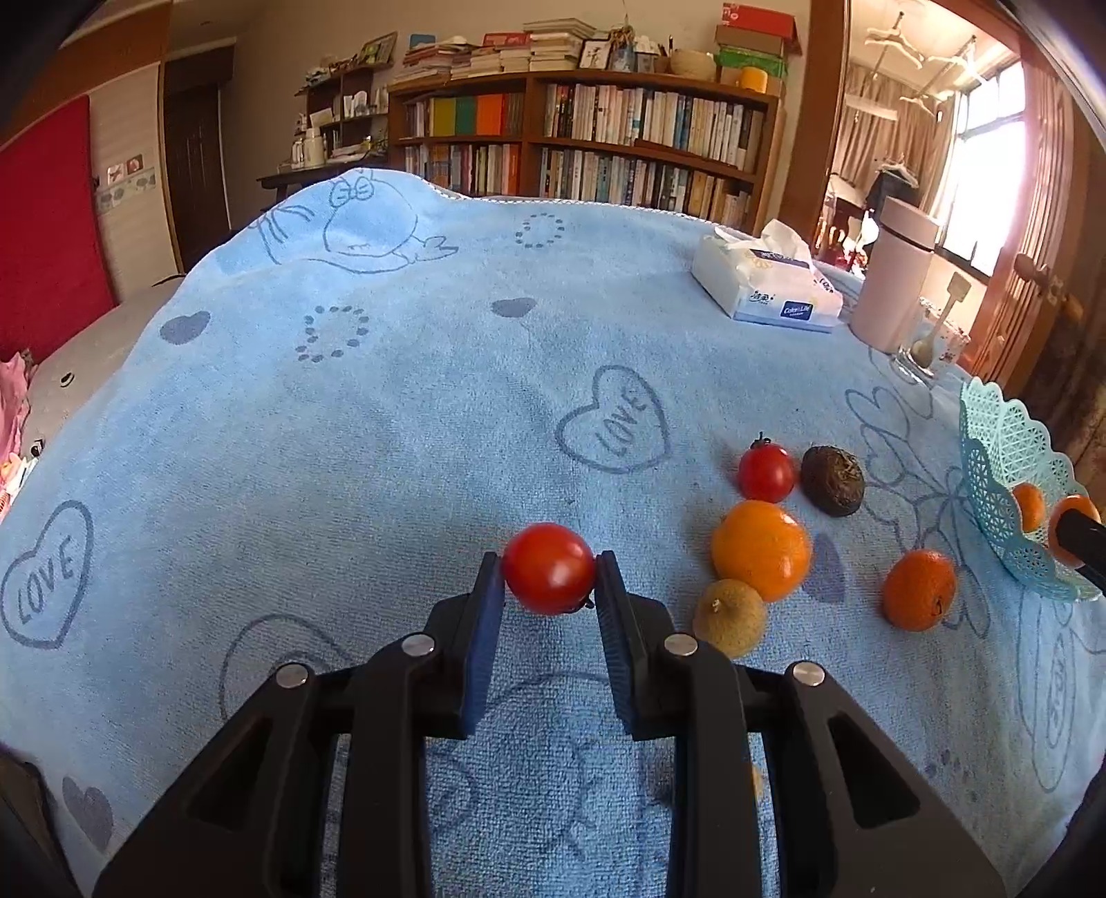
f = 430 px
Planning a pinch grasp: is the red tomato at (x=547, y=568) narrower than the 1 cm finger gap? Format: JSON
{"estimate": false}
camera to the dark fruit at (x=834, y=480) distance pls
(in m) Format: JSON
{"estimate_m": 0.18}
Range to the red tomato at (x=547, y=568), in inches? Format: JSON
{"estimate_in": 4}
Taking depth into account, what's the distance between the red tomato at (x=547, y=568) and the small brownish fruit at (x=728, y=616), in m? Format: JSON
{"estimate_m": 0.06}
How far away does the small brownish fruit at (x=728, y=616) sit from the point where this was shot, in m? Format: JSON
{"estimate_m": 0.12}
